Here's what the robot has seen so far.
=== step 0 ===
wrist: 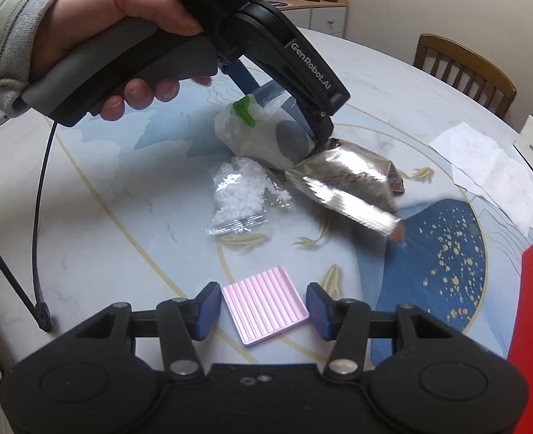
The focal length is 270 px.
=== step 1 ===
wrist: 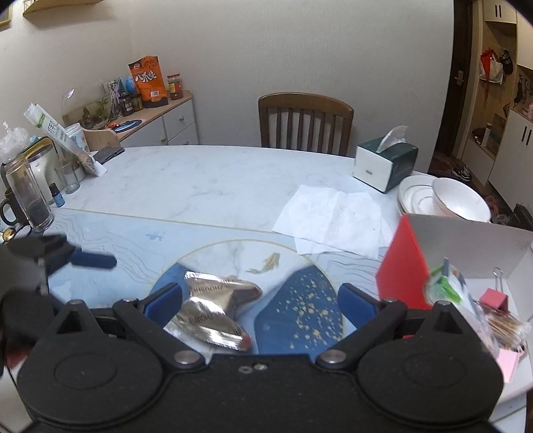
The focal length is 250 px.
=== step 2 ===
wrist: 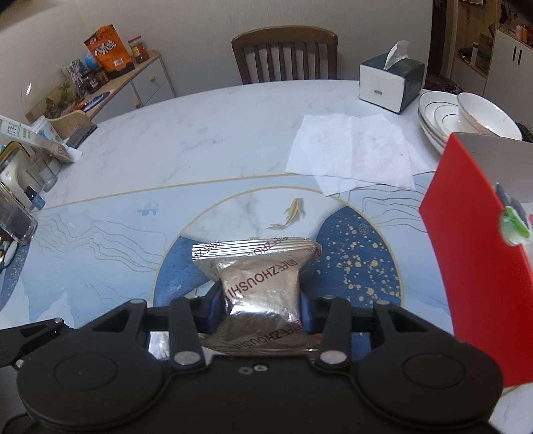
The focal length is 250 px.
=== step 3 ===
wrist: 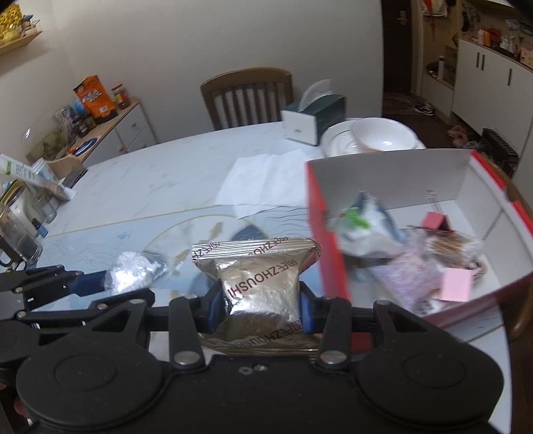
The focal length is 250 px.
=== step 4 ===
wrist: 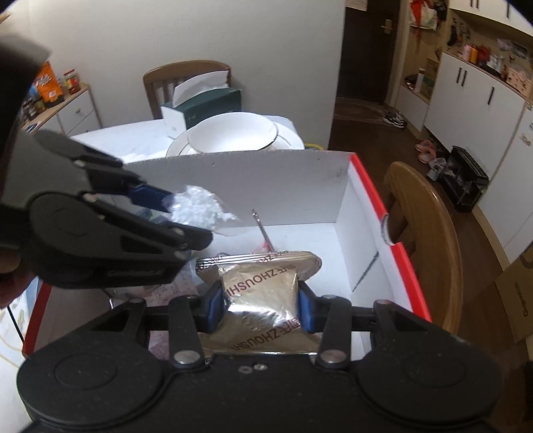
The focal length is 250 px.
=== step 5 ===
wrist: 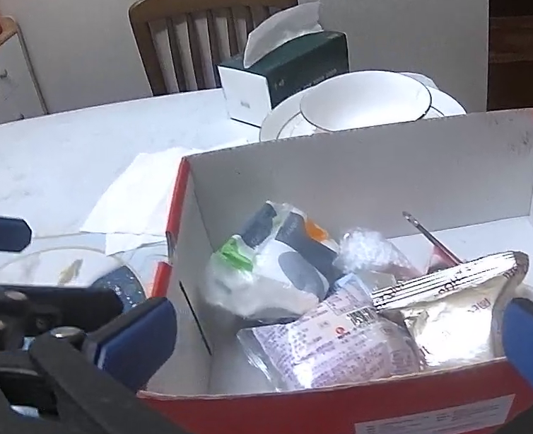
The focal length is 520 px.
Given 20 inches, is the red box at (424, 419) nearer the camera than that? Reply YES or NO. YES
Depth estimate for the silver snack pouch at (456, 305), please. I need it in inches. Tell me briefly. Around 11.5 inches.
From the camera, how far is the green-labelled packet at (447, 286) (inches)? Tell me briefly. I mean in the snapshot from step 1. I'd estimate 7.2 inches.
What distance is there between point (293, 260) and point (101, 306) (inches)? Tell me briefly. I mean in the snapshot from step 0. Estimated: 5.6 inches.
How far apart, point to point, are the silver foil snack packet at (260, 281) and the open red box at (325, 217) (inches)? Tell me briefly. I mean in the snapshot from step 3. I get 5.2 inches.
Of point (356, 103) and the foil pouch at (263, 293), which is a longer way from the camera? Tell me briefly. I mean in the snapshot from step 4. Looks like point (356, 103).
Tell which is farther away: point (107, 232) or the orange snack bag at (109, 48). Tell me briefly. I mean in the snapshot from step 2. The orange snack bag at (109, 48) lies farther out.
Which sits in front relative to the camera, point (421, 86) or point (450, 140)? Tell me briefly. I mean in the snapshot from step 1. point (421, 86)
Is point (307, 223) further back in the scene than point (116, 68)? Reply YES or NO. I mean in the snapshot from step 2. NO
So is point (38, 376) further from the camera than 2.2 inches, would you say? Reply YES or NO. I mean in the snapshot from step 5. YES
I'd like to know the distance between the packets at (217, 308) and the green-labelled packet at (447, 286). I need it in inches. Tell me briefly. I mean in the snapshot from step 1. Around 9.0 inches, point to point.
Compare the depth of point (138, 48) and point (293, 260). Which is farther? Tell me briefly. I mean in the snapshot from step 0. I'd go with point (293, 260).
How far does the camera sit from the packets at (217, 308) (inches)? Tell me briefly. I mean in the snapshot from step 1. About 9.2 inches.
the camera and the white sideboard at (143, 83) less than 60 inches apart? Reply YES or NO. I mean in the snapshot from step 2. YES
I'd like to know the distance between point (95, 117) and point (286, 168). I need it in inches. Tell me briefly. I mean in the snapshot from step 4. Straight line: 53.7 inches.
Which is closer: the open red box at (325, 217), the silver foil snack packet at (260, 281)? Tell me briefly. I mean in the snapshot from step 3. Going with the silver foil snack packet.
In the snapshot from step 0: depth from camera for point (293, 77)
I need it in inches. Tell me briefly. It's about 5.9 inches away.
